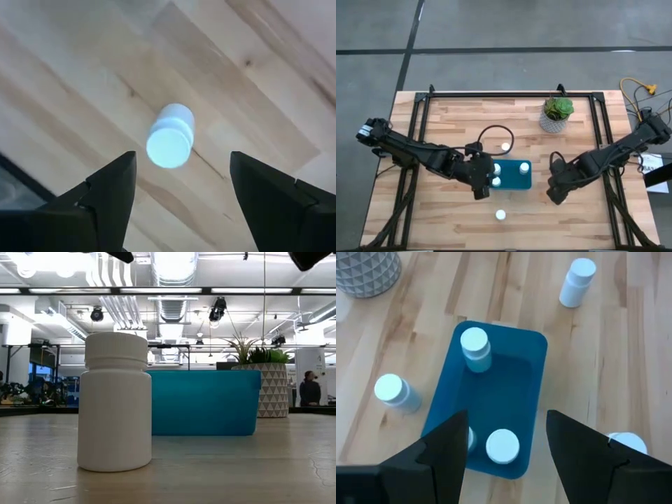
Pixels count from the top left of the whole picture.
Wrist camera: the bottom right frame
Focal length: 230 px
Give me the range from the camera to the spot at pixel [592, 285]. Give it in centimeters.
41.7
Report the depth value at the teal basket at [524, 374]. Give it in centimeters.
35.2
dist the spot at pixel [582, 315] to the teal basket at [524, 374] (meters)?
0.149
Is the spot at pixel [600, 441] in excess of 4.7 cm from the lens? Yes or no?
Yes
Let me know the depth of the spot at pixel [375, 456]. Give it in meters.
0.304
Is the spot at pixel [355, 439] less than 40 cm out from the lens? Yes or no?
Yes
